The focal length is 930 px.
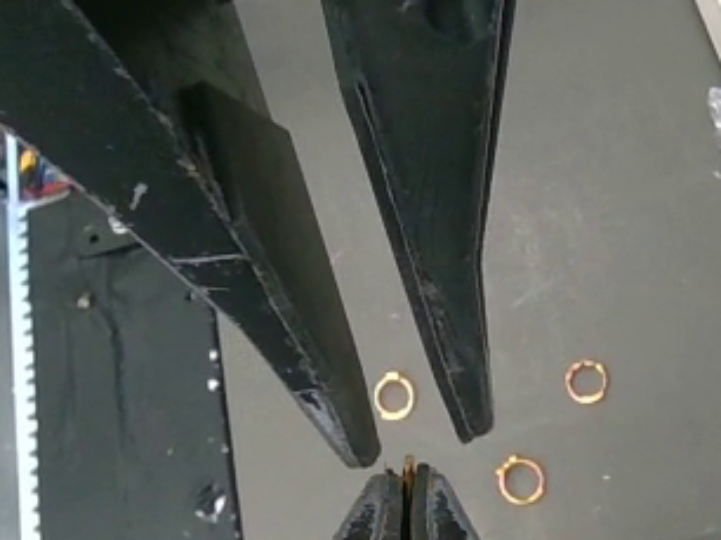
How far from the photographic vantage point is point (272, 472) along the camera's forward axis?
0.491 metres

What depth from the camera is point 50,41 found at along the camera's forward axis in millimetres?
93

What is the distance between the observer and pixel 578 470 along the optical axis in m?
0.442

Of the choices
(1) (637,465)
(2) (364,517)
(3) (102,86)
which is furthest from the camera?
(1) (637,465)

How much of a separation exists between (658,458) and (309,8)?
0.349m

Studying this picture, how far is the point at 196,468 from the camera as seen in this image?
50.3 cm

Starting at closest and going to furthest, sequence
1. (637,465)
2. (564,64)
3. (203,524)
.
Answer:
(637,465) < (203,524) < (564,64)

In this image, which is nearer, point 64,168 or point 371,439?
point 64,168

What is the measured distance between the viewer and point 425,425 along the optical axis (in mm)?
475

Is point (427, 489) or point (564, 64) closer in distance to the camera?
point (427, 489)

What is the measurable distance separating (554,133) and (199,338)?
9.05 inches

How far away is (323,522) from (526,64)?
0.280 meters

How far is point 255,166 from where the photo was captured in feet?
0.411

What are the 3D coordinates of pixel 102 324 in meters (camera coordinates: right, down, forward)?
(-0.150, 0.033, 0.552)

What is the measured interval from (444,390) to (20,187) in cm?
52.2

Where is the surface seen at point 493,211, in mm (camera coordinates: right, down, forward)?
(73, -31, 508)

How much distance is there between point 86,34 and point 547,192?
1.411 ft

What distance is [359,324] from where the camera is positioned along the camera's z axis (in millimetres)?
508

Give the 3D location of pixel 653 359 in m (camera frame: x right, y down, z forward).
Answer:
(0.147, 0.045, 0.452)

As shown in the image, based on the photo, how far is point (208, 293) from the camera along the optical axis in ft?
0.405

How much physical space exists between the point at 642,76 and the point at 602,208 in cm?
8.1

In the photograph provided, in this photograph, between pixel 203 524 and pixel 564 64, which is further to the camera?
pixel 564 64

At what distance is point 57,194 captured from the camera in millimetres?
594
